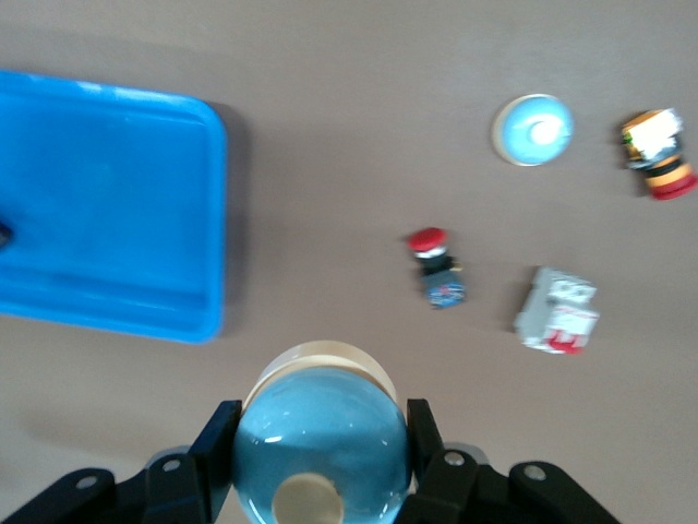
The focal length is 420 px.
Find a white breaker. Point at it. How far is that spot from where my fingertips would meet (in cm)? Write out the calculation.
Where the fingertips would meet: at (323, 417), depth ≈ 16.4 cm
White breaker: at (557, 311), depth ≈ 39.2 cm
Forward = object depth − fingertip depth = 39.2 − 16.4 = 22.8 cm
Right of the fingertips ≈ 20.3 cm
Down from the fingertips ≈ -1.5 cm
Total distance = √(forward² + right² + down²) = √(22.8² + 20.3² + (-1.5)²) = 30.6 cm
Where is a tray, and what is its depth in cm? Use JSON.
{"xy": [108, 207], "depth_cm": 45.8}
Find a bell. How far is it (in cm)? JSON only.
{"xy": [322, 436], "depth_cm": 11.9}
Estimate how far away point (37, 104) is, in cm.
42.5
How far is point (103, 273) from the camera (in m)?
0.488
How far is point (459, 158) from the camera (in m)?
0.411
